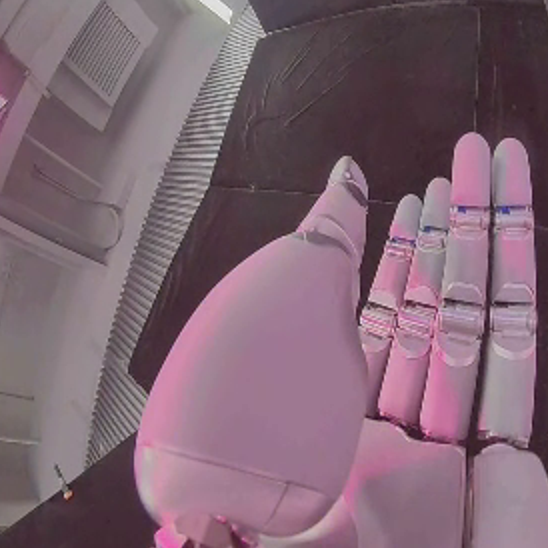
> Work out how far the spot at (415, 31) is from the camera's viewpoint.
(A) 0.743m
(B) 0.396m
A
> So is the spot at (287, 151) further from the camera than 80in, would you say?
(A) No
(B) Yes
A
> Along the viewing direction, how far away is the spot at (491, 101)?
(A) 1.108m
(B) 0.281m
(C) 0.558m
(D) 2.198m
C
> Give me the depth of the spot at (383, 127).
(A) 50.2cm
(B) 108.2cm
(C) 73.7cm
C
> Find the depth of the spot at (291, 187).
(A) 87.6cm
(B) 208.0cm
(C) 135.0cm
A
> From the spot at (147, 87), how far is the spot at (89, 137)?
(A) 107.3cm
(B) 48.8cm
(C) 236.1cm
B
